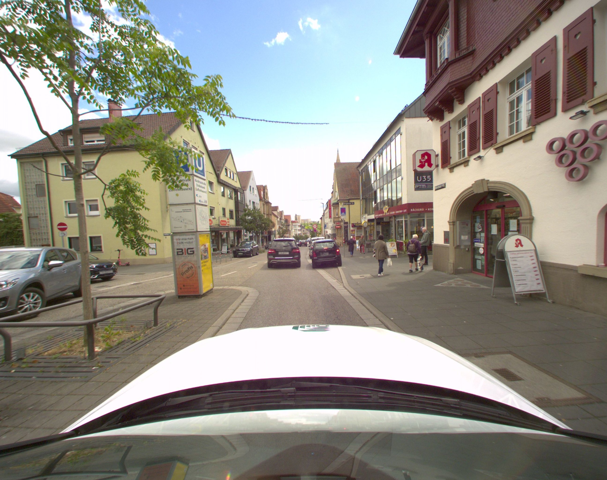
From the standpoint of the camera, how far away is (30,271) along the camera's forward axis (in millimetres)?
5134

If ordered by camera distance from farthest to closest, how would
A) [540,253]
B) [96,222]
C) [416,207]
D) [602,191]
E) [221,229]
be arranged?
[221,229] > [96,222] > [416,207] > [540,253] > [602,191]

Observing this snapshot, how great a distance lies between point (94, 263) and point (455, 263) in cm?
959

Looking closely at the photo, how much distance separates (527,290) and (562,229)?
53.3 inches

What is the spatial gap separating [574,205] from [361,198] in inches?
1134

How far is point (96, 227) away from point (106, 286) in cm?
1219

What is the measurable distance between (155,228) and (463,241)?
9.46m

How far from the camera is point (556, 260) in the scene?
4632 mm

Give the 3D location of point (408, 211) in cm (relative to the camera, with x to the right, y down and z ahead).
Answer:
(706, -190, 1583)

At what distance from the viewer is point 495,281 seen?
17.2ft

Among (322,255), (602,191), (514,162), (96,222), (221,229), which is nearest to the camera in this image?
(602,191)

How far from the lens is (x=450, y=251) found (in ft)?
26.6

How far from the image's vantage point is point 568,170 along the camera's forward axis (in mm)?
4248

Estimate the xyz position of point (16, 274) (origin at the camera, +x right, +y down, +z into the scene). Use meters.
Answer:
(-6.21, 0.76, 4.83)

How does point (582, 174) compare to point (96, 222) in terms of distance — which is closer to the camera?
point (582, 174)

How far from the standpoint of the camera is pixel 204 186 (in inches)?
259

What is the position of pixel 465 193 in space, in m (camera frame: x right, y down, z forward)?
(5.01, -1.43, 7.22)

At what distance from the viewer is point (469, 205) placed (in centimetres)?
767

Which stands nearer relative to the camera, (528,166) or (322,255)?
(528,166)

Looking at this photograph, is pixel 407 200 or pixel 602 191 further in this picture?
pixel 407 200

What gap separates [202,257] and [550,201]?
8.23 m

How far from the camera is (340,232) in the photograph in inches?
1558

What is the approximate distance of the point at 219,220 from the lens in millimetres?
25233
